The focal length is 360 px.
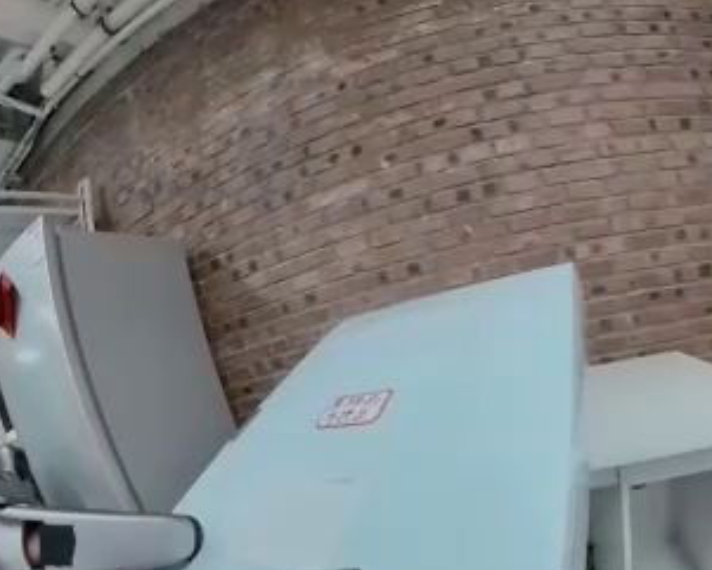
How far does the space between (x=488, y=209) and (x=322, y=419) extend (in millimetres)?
985

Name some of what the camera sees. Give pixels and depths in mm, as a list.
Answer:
- board (410,495): 107 mm

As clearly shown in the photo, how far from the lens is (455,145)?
3.495 ft

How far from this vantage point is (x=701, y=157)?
30.99 inches

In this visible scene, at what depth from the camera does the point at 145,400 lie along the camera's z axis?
3.262 ft

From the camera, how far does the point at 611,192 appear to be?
89.2 cm

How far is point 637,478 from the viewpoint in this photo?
35.3 centimetres

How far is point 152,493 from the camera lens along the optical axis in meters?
0.878

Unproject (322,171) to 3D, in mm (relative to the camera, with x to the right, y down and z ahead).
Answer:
(-111, -362, 1217)

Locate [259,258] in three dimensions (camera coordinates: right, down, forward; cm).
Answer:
(-33.1, -9.4, 130.3)

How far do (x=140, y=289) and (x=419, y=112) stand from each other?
3.226 feet

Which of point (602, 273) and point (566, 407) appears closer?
point (566, 407)

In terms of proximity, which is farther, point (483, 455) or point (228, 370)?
point (228, 370)

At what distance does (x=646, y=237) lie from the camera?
0.845 meters

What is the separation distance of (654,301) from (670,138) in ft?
1.673

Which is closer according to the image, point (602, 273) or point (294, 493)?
point (294, 493)

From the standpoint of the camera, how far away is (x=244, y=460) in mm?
176

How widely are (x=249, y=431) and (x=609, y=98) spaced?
1.242m
